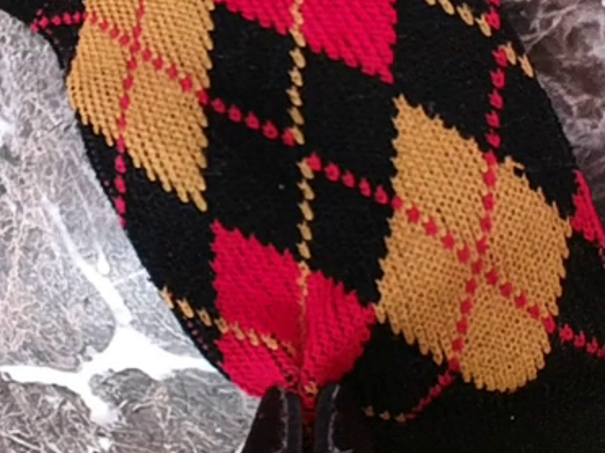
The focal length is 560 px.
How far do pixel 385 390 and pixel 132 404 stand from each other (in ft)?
0.234

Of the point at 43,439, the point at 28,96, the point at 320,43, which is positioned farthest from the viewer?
the point at 43,439

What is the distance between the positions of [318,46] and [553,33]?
4.1 cm

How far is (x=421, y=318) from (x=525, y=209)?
2.6cm

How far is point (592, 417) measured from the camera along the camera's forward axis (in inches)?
3.82

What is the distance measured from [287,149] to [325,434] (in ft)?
0.159

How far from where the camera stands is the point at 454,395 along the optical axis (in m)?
0.100

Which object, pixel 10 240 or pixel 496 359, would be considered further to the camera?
pixel 10 240

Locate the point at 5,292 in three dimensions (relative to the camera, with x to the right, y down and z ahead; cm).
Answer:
(-8.2, 2.0, 13.9)

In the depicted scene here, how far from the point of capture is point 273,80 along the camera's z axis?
9.3cm

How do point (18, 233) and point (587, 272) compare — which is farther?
point (18, 233)

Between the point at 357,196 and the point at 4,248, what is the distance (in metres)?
0.098

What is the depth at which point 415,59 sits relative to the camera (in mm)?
88

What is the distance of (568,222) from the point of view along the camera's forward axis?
3.53 inches

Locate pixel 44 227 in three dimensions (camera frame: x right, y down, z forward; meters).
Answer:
(-0.063, 0.001, 0.128)

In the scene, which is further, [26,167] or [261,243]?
[26,167]

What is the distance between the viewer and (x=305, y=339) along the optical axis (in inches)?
4.04

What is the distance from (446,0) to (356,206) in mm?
38

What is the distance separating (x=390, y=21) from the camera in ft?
0.284

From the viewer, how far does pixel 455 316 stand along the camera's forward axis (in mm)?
96

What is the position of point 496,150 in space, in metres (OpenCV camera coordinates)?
(0.032, -0.012, 0.089)

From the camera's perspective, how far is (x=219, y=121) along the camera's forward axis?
0.318 ft

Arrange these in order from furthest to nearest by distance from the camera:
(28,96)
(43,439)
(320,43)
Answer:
(43,439) → (28,96) → (320,43)
